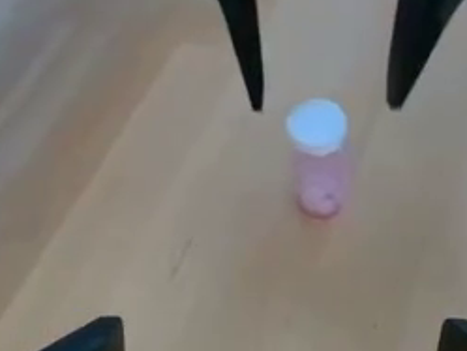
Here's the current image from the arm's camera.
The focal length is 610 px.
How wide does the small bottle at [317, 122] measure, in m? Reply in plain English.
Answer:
The small bottle at [317, 122] has a width of 0.025m.
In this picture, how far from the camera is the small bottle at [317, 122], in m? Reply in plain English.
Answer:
The z-distance from the camera to the small bottle at [317, 122] is 0.267m.
